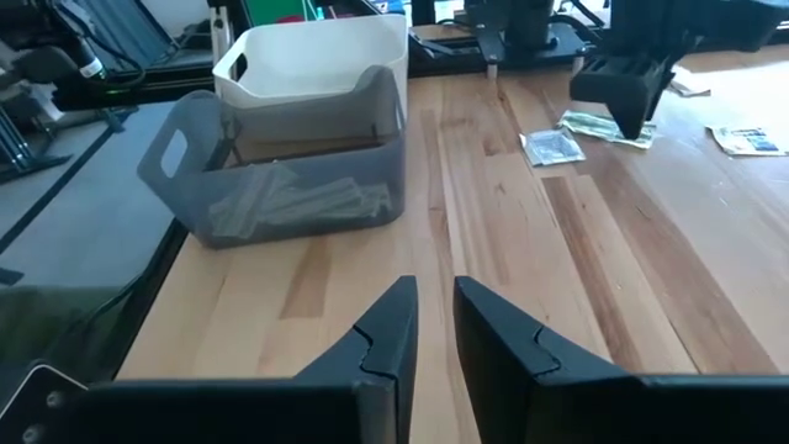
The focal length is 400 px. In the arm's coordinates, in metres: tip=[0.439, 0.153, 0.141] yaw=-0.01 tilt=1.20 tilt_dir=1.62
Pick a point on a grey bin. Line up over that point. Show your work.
Grey bin: at (289, 172)
Where the gripper would land: below the picture
Offset right in the picture ≈ -0.101 m
Offset up in the picture ≈ 0.167 m
Picture right, in the arm's axes = (cos(yaw), sin(yaw)) = (cos(-0.01), sin(-0.01)) = (1.000, -0.010)
Picture up, in the arm's axes = (-sin(yaw), cos(yaw)) = (0.010, 1.000)
Move = offset right × picture right + offset up × picture up = -0.101 × (1.000, -0.010) + 0.167 × (0.010, 1.000) = (-0.099, 0.168) m
Goal = tip + move = (0.439, 0.153) + (-0.099, 0.168) = (0.340, 0.321) m
Length of the move = √((-0.099)² + 0.168²) = 0.195 m
Lined up before moving (within 0.02 m)? 0.195 ≥ 0.02, so no
